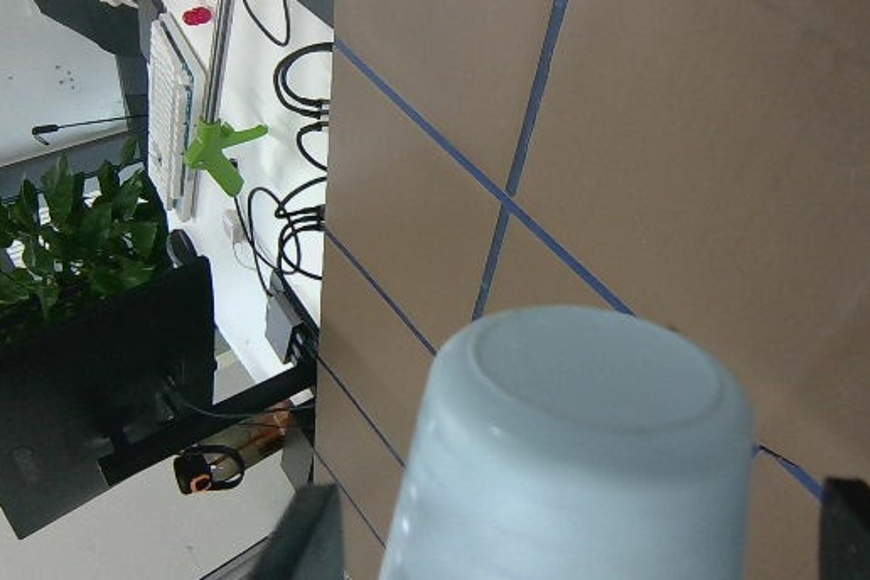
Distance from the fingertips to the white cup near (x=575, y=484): 1.5 centimeters.
